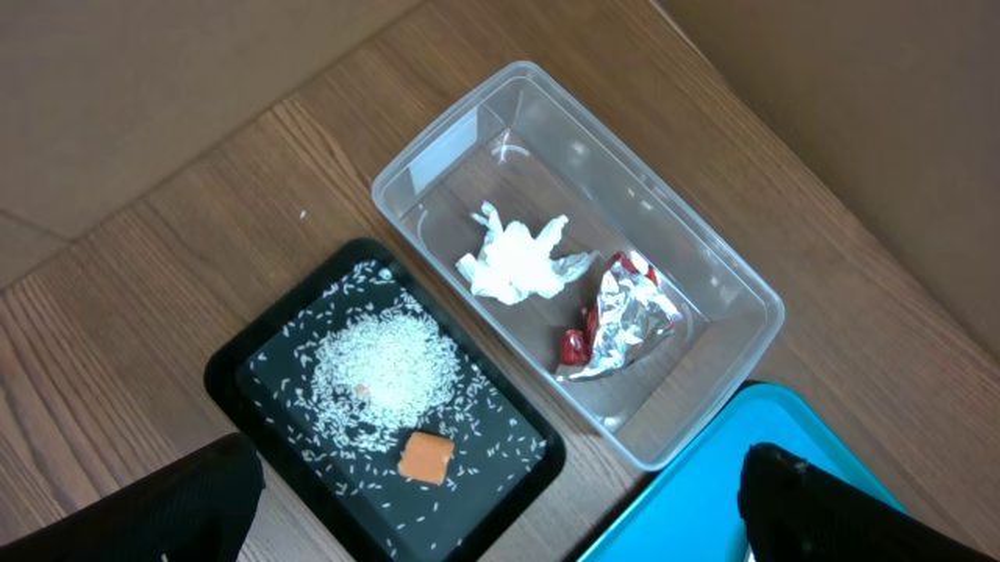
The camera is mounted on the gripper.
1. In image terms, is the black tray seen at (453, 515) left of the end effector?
yes
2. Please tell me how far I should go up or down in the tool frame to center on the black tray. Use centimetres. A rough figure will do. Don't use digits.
down: thirty-one centimetres
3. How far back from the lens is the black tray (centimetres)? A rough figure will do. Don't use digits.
forty-five centimetres
